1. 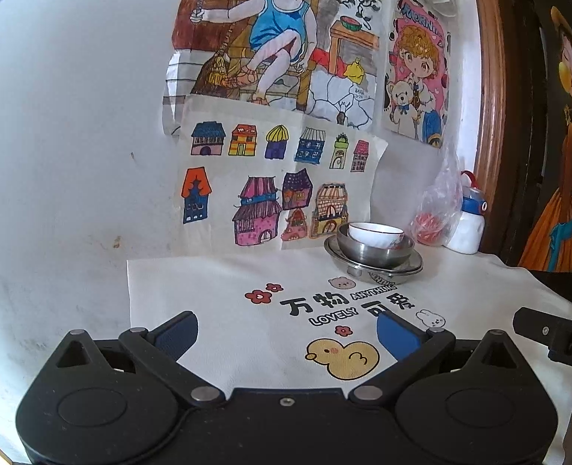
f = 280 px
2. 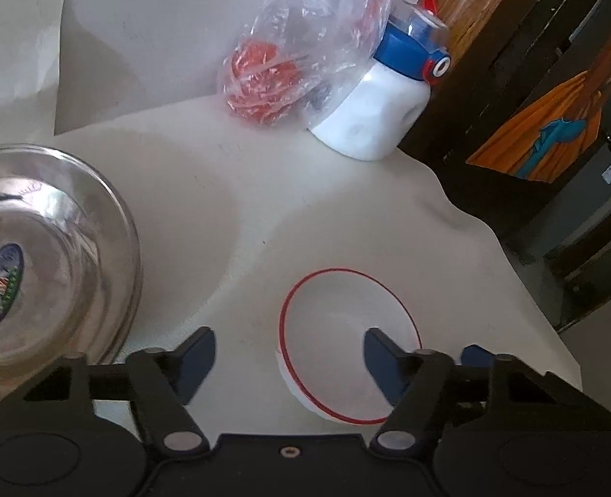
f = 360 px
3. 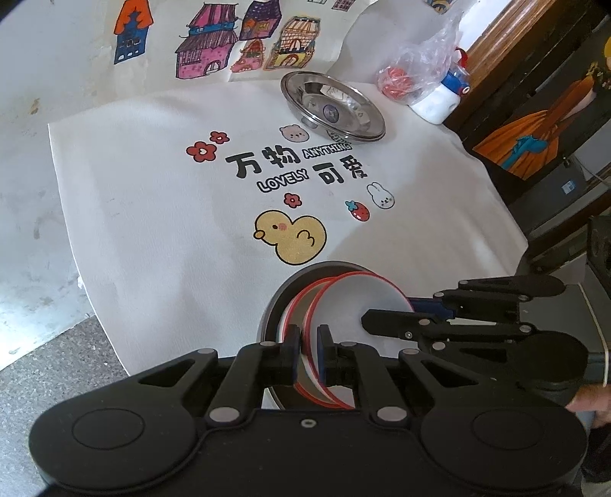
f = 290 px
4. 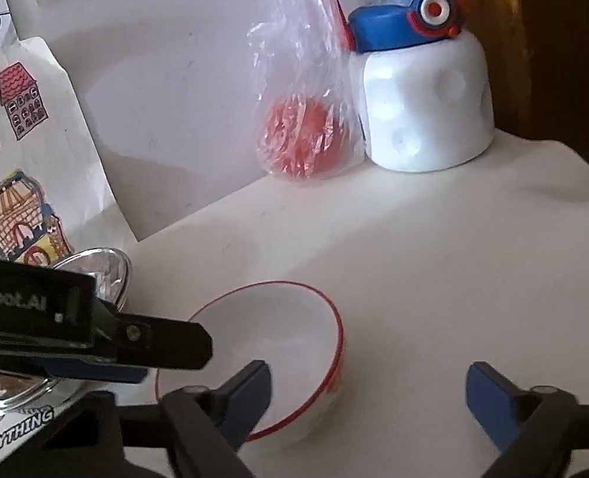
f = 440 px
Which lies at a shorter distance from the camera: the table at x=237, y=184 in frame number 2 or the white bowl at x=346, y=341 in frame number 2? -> The closer one is the white bowl.
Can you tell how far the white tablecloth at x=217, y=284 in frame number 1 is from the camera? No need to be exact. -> Its depth is about 341 millimetres.
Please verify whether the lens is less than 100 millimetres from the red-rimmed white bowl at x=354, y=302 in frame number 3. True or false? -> False
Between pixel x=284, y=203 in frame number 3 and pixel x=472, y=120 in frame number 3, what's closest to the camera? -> It's pixel x=284, y=203 in frame number 3.
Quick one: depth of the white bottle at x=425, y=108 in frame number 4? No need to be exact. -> I'd say 291 millimetres.
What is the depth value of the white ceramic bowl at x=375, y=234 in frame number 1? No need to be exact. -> Looks like 386 millimetres.
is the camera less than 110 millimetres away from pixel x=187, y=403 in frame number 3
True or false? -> True
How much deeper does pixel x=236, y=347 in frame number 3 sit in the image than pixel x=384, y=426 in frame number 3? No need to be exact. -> It's 146 millimetres farther away.
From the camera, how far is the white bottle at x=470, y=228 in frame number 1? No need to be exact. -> It's 554 millimetres away.
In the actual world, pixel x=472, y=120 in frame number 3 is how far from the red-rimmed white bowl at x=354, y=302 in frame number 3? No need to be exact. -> They're about 905 millimetres apart.
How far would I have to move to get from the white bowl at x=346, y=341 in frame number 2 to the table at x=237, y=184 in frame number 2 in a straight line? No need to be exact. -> Straight line: 139 millimetres.
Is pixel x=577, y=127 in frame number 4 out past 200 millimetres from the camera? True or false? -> True
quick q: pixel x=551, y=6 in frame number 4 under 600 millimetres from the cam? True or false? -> True
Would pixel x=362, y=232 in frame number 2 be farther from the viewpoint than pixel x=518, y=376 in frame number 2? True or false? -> True
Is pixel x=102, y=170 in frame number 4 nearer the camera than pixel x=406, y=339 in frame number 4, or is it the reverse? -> I'd say pixel x=406, y=339 in frame number 4.
